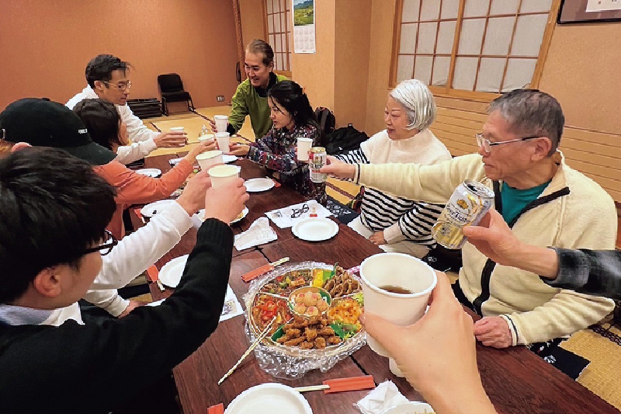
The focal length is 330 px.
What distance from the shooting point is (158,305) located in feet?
2.41

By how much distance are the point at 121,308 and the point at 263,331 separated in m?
0.78

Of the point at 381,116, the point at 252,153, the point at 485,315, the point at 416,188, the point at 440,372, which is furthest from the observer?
the point at 381,116

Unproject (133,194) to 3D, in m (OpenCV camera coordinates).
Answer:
(-0.91, -0.06, 1.70)

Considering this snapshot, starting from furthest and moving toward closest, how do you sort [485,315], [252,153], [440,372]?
[252,153], [485,315], [440,372]

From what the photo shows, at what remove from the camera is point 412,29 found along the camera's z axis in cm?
484

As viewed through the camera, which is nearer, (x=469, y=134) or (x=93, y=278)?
(x=93, y=278)

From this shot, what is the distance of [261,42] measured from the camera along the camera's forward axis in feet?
9.45

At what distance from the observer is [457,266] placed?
7.63 feet

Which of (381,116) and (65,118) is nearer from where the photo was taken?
(65,118)

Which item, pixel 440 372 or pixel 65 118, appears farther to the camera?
pixel 65 118

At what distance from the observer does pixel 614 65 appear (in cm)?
296

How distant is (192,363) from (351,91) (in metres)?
5.23

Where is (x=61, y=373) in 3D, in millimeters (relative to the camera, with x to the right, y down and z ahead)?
(-425, 286, 568)

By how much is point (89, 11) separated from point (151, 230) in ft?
28.7

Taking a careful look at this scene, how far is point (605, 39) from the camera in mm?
2979

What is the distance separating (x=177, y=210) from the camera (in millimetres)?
1159

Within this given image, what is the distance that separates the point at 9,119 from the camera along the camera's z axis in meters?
1.26

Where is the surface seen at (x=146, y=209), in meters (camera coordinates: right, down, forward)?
(-0.91, 0.02, 1.83)

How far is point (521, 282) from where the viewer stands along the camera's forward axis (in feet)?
3.93

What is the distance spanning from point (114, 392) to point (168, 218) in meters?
0.62

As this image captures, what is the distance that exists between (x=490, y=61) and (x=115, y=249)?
14.6 feet

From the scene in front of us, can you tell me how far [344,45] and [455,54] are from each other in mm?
1652
